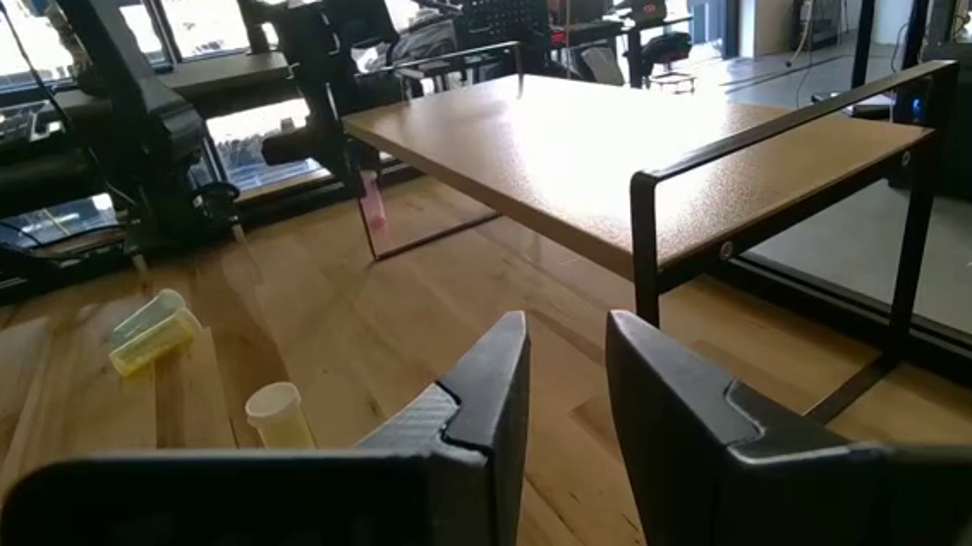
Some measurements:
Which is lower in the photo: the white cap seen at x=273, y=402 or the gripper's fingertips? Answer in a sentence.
In the photo, the white cap seen at x=273, y=402 appears lower than the gripper's fingertips.
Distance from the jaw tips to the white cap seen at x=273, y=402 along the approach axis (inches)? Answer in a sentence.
Looking down the gripper's axis, the fingertips are behind the white cap seen at x=273, y=402 by 5.7 inches.
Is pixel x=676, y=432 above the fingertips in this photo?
No.
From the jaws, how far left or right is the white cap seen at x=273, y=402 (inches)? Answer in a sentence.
Measured sideways from the fingers, the position of the white cap seen at x=273, y=402 is 5.6 inches left.
